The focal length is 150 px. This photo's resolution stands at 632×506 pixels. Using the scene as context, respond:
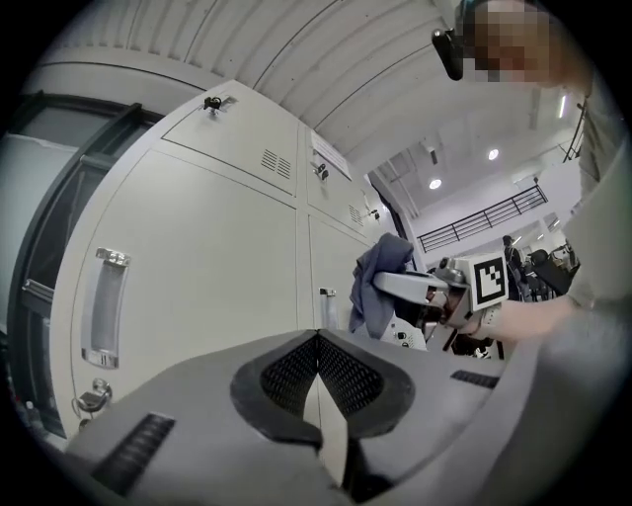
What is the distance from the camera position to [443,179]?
359.6 centimetres

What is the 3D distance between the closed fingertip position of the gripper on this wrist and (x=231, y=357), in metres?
0.07

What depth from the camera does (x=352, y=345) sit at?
0.08 m

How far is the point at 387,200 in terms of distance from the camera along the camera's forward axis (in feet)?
13.66

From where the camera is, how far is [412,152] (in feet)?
10.39

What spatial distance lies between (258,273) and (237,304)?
1.90 inches

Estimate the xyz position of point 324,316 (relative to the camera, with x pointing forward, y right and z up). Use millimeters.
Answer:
(239, 14, -108)

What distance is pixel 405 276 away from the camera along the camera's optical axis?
0.18m

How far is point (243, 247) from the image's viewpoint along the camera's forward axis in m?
0.18

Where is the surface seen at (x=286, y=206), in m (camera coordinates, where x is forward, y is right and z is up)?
(0.267, -0.054, 0.087)

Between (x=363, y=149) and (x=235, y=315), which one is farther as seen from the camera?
(x=363, y=149)

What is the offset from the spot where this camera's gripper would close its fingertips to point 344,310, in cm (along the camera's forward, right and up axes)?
(16.7, 4.7, -6.0)

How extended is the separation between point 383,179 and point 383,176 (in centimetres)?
12.8

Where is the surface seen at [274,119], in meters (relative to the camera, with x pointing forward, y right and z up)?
(0.352, -0.127, 0.405)

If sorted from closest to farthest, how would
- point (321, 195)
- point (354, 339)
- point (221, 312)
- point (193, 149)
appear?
point (354, 339) < point (221, 312) < point (193, 149) < point (321, 195)

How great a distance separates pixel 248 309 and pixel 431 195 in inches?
232.97

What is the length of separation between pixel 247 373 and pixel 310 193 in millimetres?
345

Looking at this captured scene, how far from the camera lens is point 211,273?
14.7cm

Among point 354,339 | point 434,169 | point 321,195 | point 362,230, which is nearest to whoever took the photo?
point 354,339

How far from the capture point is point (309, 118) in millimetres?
1230

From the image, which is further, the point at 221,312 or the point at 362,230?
the point at 362,230

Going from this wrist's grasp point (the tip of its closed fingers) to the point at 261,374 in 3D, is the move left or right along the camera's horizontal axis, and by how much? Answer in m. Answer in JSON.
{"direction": "left", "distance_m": 0.031}

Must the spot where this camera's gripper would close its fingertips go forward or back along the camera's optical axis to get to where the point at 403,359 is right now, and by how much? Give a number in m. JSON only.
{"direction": "back", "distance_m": 0.053}

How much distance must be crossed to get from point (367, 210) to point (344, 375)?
1.981ft

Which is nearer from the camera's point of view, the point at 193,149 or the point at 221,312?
the point at 221,312

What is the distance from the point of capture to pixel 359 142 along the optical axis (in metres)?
1.45

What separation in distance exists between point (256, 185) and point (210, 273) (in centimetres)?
16.4
